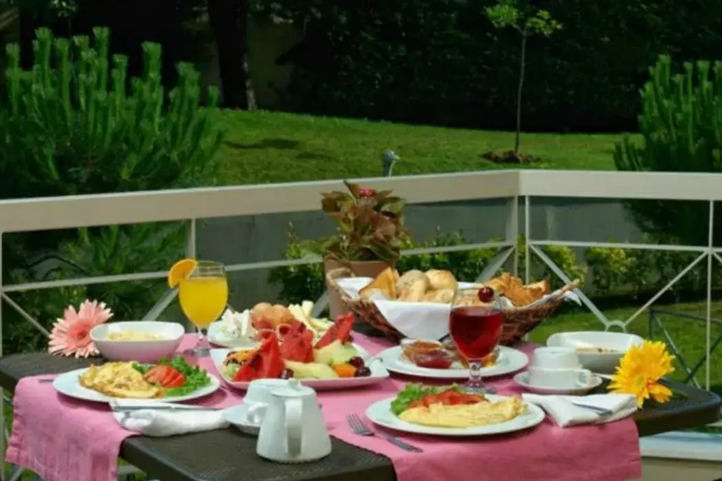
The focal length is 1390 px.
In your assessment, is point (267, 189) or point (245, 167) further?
point (245, 167)

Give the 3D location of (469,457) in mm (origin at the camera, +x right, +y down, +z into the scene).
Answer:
(136, 273, 1765)

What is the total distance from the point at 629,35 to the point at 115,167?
962 cm

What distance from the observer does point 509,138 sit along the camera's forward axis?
1405cm

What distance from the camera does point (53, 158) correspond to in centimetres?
598

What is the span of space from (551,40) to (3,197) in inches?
357

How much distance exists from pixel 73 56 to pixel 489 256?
8385 millimetres

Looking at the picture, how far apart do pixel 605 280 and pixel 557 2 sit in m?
5.58

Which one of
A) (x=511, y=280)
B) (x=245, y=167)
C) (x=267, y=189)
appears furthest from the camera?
(x=245, y=167)

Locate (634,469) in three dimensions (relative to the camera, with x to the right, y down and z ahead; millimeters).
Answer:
(371, 311, 1909)

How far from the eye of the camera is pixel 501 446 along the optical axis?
1798 millimetres

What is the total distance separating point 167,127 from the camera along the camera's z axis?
6.22 metres

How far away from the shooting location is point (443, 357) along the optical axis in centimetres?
214

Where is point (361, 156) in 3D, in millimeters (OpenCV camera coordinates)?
(-1, -790, 13016)

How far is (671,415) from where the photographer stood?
1953 millimetres

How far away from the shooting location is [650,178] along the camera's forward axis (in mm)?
3035

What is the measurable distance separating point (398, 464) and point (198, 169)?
15.2 ft

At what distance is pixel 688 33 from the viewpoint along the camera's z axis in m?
14.8

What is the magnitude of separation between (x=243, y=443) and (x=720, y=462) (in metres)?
1.51

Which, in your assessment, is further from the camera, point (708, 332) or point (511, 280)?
point (708, 332)

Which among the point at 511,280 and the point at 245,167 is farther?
the point at 245,167

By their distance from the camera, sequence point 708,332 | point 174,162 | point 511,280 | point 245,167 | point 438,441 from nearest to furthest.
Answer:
point 438,441
point 511,280
point 708,332
point 174,162
point 245,167

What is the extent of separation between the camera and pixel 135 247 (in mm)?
5862
